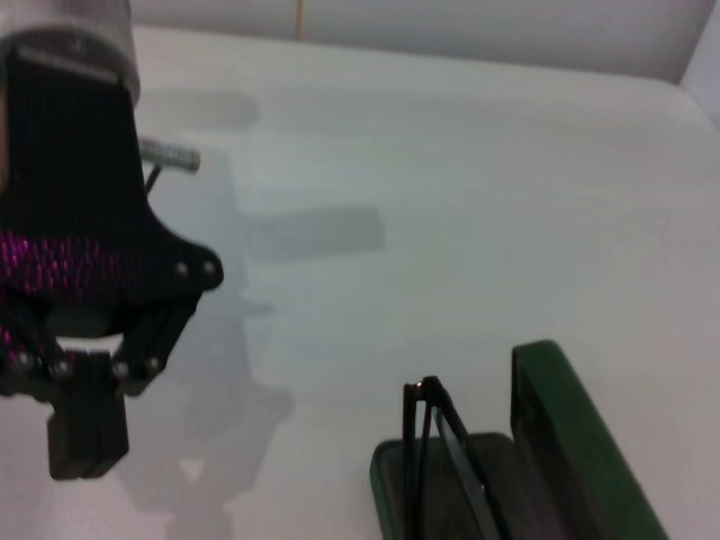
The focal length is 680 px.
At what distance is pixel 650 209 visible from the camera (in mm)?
501

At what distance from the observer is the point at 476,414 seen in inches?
13.21

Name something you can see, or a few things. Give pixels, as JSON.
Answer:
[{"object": "lid", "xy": [561, 434]}, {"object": "glasses", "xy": [412, 473]}]

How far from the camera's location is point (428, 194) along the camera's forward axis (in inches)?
18.56

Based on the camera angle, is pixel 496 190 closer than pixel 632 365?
No

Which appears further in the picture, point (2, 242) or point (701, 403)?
point (701, 403)

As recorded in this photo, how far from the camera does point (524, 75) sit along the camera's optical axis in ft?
2.11

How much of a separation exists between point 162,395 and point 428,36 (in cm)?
43.4

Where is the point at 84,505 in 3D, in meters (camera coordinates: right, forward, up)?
(-0.113, 0.275, -0.093)

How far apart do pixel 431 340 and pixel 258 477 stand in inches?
4.80

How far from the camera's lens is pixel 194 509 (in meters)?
0.28

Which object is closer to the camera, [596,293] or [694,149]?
[596,293]

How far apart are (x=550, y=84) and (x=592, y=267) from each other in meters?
0.27

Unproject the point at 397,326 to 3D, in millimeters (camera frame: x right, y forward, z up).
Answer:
(17, 373, -30)

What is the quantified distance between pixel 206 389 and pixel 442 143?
28.7 centimetres

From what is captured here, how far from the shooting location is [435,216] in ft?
1.49

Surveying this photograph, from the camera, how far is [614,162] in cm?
54.5

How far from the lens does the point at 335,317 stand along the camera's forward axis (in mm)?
370
